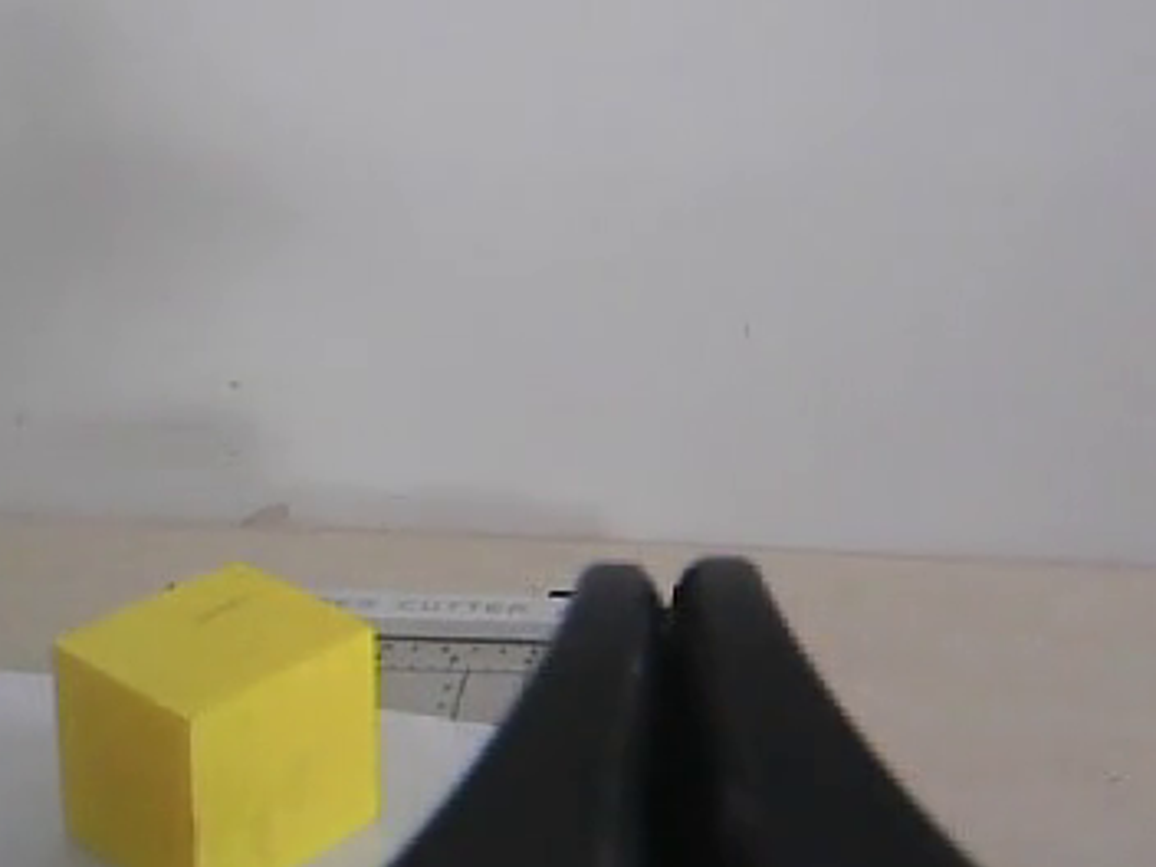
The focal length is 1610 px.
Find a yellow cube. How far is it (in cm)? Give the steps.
Location: (218, 697)
Endpoints: (61, 750), (376, 736)
Span in the image = sqrt((376 - 61)^2 + (750 - 736)^2) = 315 px
Real span ≈ 8.4 cm
Depth = focal length * real span / span in the image = 1610 * 8.4 / 315 = 42.9 cm
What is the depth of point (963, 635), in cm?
64.7
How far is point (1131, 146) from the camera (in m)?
0.658
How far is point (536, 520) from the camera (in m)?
0.727
